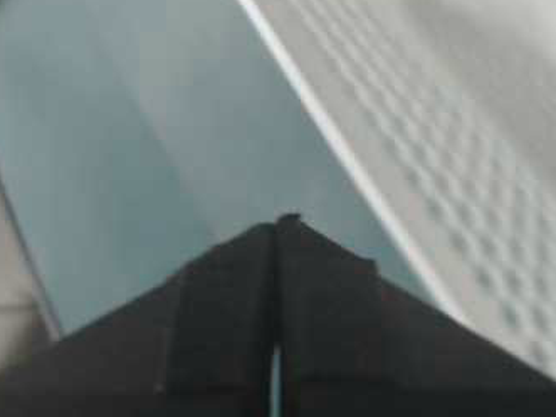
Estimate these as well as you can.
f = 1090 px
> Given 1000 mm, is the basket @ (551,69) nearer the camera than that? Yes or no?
yes
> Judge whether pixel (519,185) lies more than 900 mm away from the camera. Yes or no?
no
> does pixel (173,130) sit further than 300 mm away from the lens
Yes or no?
yes
